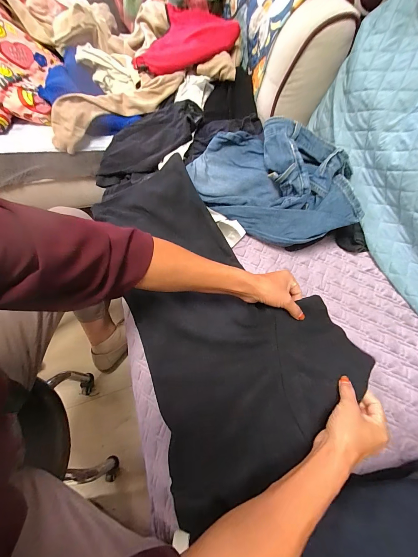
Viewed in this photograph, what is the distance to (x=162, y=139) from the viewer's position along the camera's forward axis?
65.1 cm

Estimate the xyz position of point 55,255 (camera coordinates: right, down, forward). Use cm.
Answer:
(-15.1, -2.4, 25.0)

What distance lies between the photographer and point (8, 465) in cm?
31.6

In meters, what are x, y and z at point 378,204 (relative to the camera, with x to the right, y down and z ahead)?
(0.387, -0.170, 0.554)

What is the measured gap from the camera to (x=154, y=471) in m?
0.431

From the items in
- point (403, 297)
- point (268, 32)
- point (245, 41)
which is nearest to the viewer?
point (403, 297)

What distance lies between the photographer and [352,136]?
0.574m

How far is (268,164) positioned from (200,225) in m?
0.191

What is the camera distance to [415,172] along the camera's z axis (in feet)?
1.517

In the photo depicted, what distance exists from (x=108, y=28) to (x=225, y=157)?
0.754 m

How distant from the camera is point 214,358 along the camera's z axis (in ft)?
1.474

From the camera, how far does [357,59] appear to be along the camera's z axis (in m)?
0.523

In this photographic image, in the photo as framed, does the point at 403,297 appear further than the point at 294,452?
Yes

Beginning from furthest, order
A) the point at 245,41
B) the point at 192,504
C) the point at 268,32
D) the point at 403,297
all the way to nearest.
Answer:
the point at 245,41, the point at 268,32, the point at 403,297, the point at 192,504

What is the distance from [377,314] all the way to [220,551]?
44.9 cm

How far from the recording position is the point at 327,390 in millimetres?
412

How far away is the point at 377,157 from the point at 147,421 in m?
0.703

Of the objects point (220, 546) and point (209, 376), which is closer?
point (220, 546)

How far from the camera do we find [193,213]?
1.791ft

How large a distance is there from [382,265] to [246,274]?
0.343m

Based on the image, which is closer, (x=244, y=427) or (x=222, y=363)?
(x=244, y=427)

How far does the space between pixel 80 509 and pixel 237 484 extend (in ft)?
0.810

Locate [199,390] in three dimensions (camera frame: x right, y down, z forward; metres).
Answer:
(-0.016, 0.186, 0.430)
